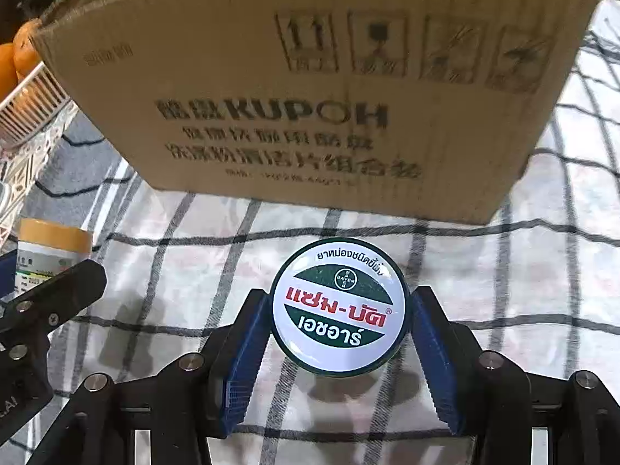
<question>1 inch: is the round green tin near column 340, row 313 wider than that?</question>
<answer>yes</answer>
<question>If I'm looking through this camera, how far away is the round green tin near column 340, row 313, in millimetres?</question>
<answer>108 millimetres</answer>
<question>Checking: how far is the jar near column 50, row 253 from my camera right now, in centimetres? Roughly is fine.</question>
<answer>10 centimetres</answer>
